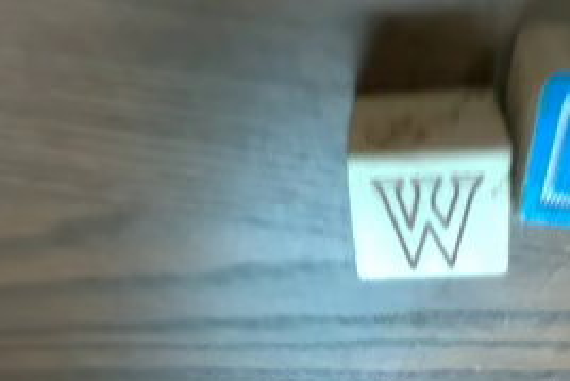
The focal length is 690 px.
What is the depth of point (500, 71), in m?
0.148
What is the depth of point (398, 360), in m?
0.191
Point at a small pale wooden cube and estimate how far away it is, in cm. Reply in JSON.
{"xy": [430, 150], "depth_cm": 12.7}
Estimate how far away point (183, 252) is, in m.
0.179
